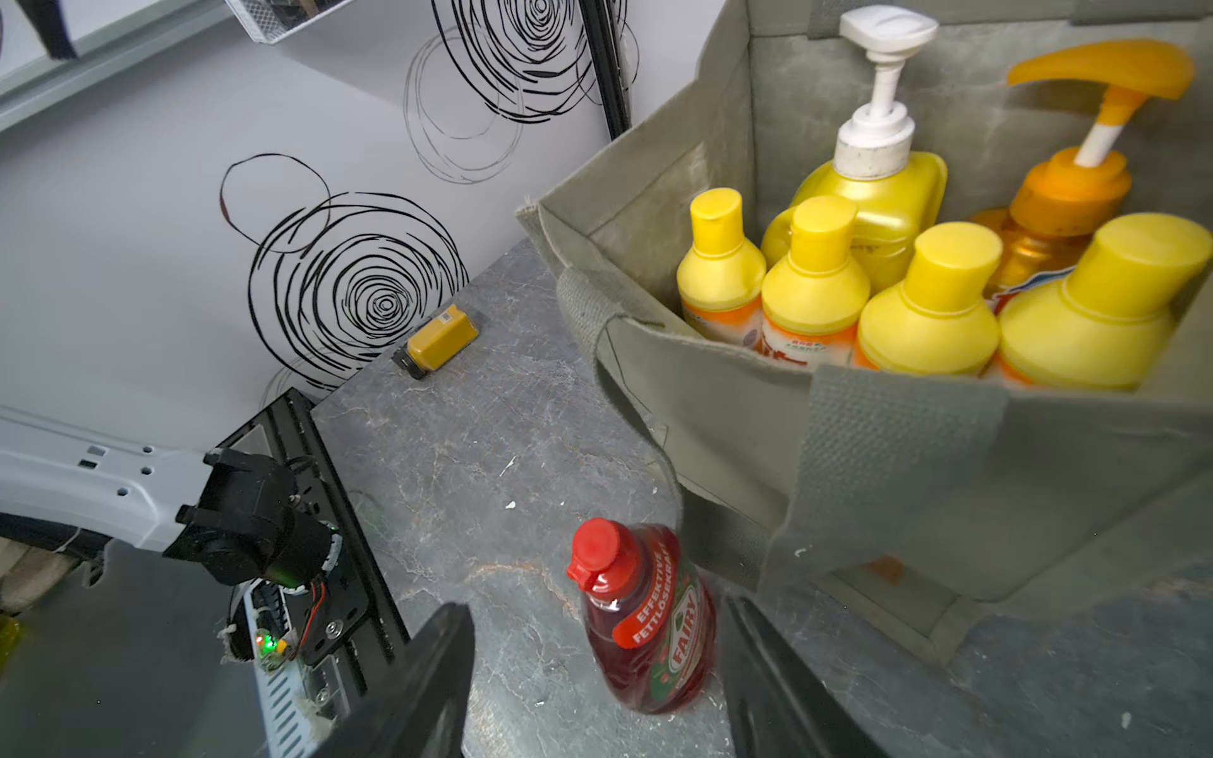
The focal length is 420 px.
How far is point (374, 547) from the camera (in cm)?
45.3
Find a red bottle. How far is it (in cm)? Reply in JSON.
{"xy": [651, 614], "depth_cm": 19.2}
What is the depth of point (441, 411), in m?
0.546
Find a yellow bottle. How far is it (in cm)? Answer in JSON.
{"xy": [1088, 330], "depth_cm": 16.5}
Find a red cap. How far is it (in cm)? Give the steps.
Position in the image: (604, 543)
Endpoints: (572, 550), (640, 563)
Span in pixels = sqrt((640 - 572)^2 + (563 - 550)^2) = 69 px
Physical span: about 3.0 cm
Depth = focal length * physical span / span in pixels = 420 * 3.0 / 69 = 18.3 cm
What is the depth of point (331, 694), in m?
0.370
